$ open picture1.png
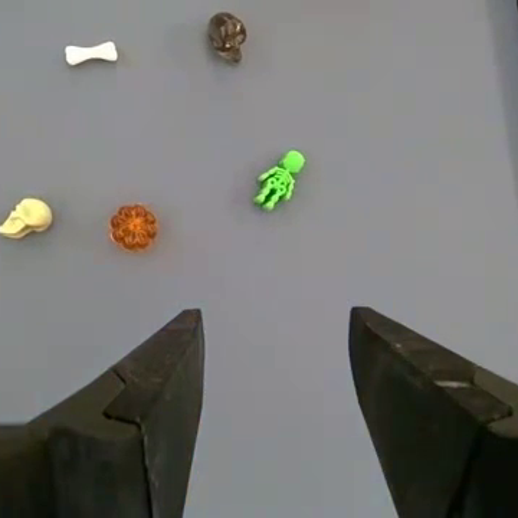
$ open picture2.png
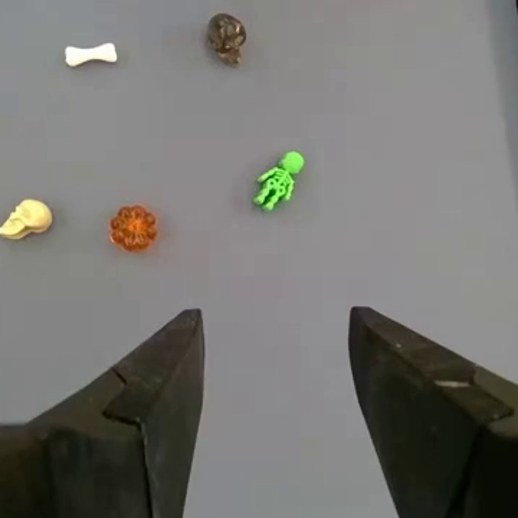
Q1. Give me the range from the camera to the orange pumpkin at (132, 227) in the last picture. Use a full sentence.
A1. The camera is separated from the orange pumpkin at (132, 227) in the last picture by 23.1 cm.

